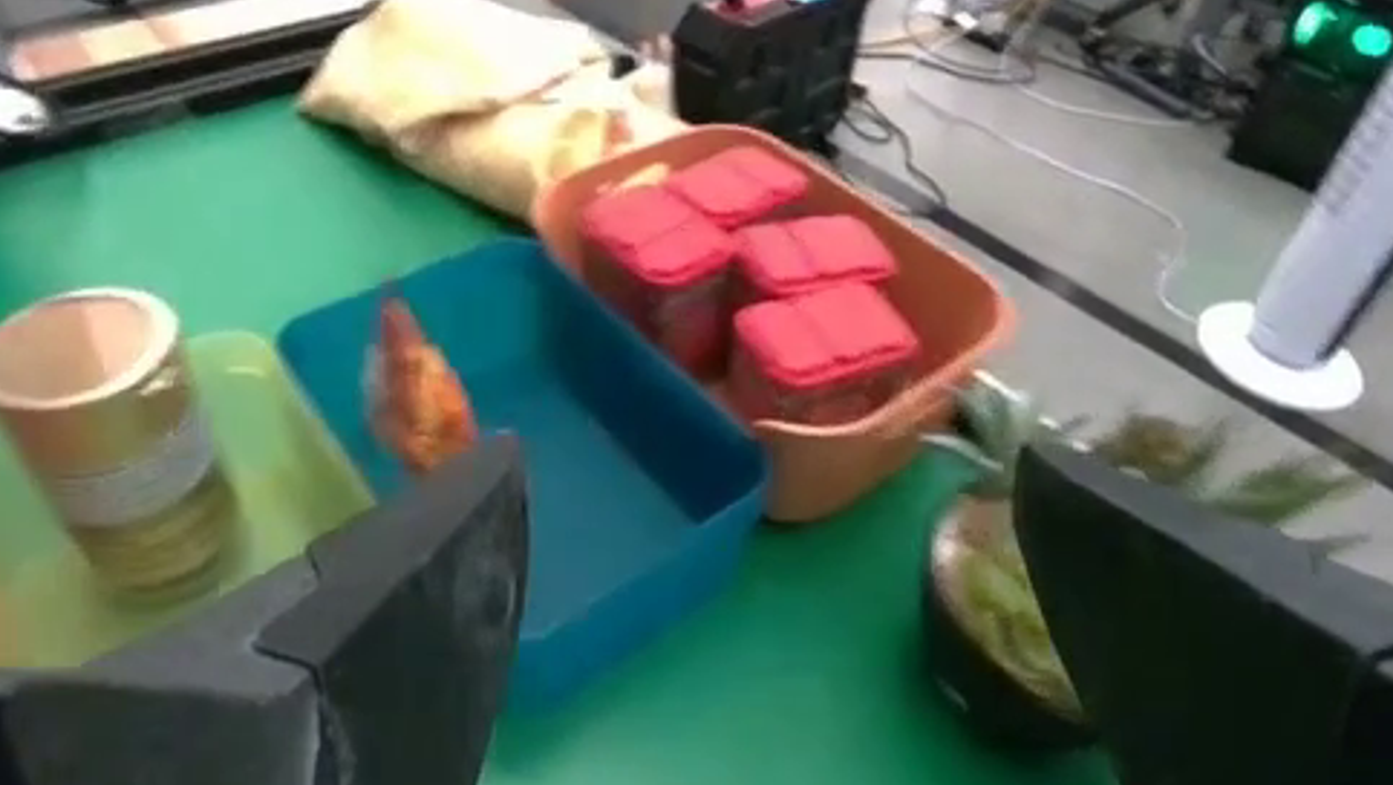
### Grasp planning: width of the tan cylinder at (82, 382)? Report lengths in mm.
56 millimeters.

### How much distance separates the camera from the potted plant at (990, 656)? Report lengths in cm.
30.5 centimeters.

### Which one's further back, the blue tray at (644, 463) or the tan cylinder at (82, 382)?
The blue tray.

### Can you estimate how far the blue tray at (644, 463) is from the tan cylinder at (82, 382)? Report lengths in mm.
219 millimeters.

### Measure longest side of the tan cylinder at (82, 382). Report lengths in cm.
11.3 centimeters.

